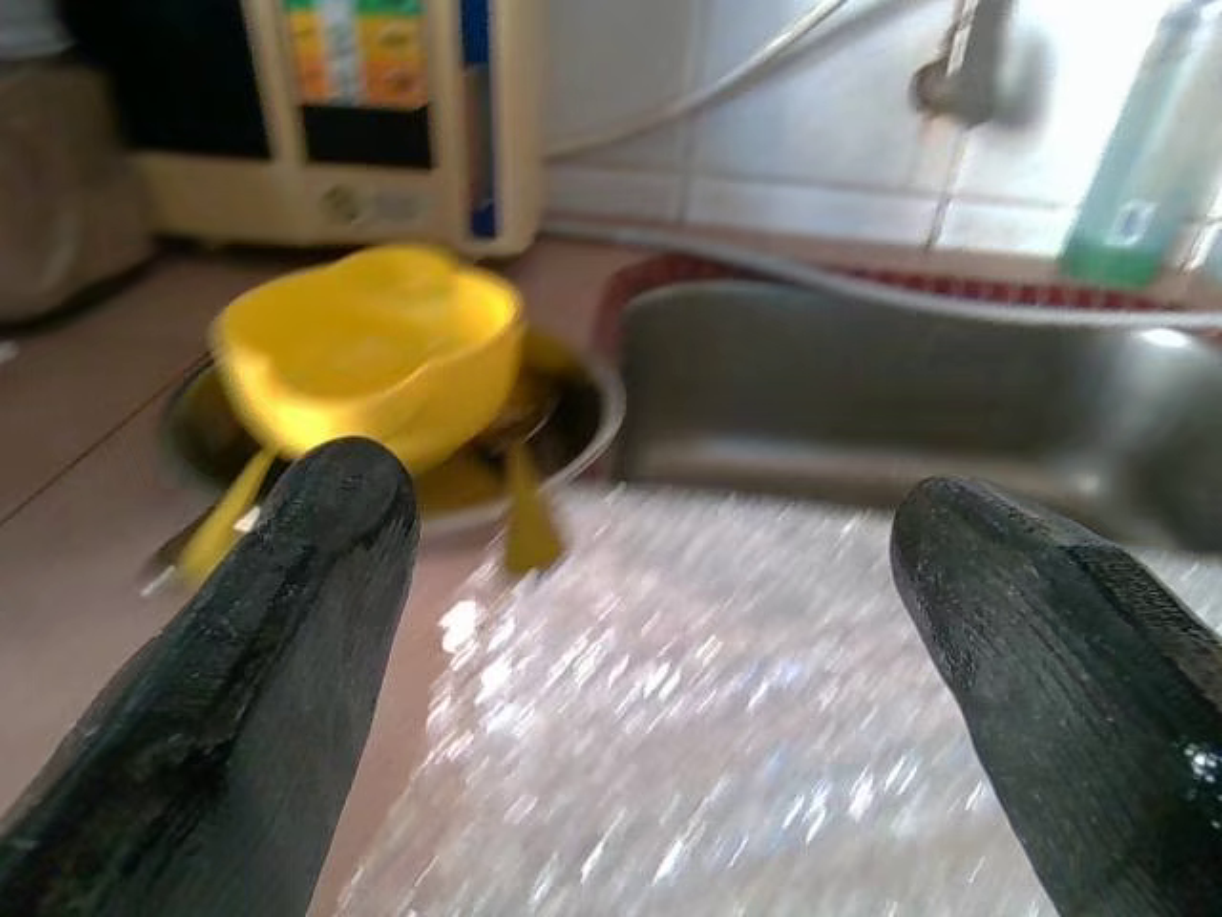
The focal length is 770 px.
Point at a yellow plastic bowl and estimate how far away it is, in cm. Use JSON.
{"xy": [388, 344], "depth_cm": 32.4}
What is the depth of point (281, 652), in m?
0.06
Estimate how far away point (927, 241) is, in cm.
58.9
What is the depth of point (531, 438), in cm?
29.2
